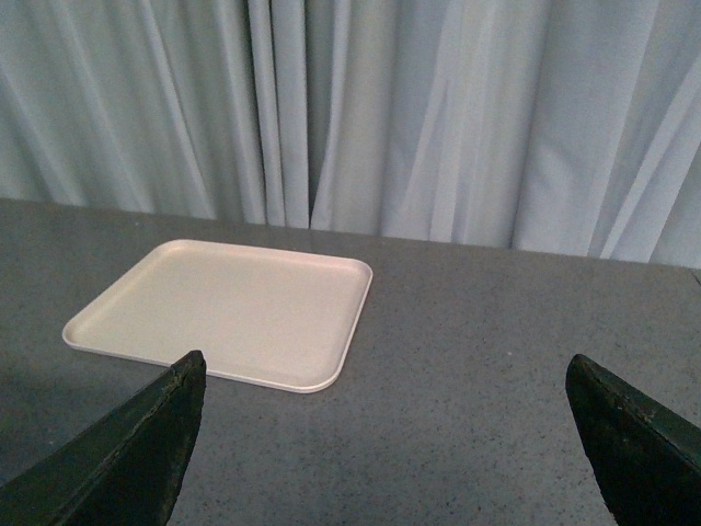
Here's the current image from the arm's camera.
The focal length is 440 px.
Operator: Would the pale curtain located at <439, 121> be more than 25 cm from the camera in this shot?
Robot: yes
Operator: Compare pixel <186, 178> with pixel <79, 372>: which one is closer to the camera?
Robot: pixel <79, 372>
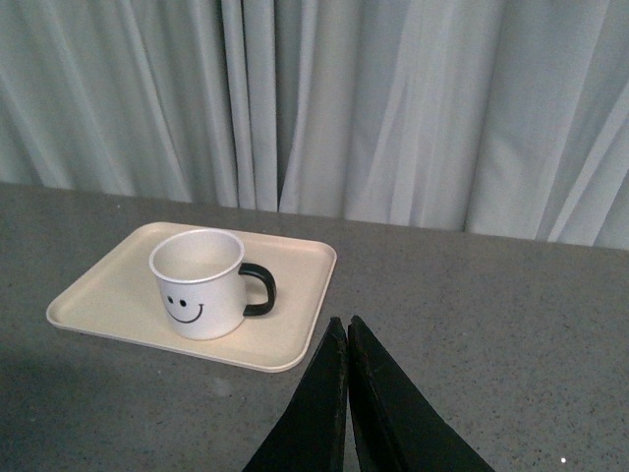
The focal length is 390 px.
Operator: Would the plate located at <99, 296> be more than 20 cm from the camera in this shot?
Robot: yes
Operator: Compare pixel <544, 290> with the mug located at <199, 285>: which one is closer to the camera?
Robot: the mug located at <199, 285>
